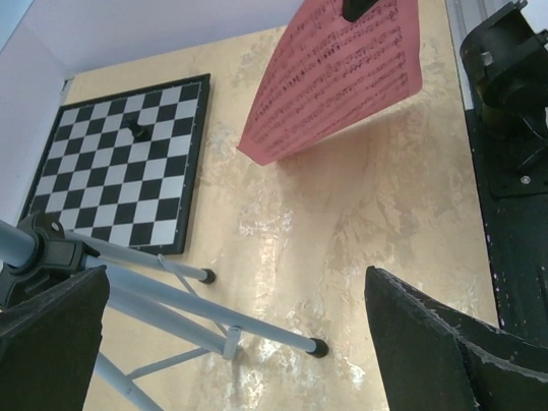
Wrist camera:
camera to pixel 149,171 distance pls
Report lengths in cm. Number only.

65.7

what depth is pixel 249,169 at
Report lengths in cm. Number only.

62.5

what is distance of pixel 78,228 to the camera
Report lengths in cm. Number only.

64.8

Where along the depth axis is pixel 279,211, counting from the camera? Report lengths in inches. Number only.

22.8

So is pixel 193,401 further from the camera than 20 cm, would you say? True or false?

true

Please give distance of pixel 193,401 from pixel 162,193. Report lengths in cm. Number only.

28.4

